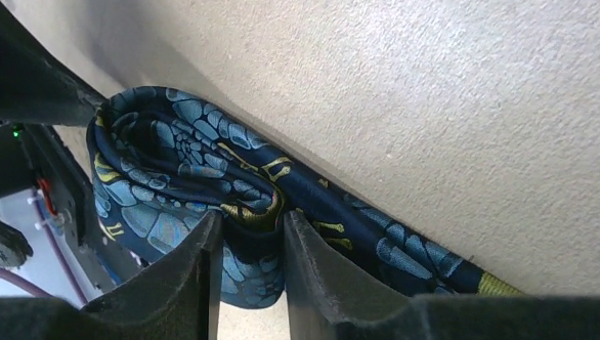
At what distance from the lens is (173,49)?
18.0cm

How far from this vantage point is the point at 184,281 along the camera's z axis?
0.08 metres

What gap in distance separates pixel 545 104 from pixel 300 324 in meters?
0.07

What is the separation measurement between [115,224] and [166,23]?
0.273 ft

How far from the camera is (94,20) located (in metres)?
0.23

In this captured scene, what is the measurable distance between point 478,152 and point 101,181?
125 mm

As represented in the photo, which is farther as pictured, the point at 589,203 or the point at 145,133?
the point at 145,133

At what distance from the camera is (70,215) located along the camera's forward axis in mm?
355

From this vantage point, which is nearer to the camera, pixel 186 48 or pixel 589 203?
pixel 589 203

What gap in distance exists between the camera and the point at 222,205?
14.1cm

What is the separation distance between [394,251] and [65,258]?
0.44 m

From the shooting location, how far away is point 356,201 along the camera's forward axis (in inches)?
5.17

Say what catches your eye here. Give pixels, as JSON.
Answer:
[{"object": "navy tie", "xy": [174, 166]}]

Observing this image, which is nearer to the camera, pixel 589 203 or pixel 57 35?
pixel 589 203

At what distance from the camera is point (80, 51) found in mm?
254

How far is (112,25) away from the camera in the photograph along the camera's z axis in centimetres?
21.2

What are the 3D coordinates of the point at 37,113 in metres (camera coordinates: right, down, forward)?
(-0.129, -0.028, 0.206)

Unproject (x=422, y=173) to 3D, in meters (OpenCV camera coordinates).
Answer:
(0.031, 0.001, 0.116)
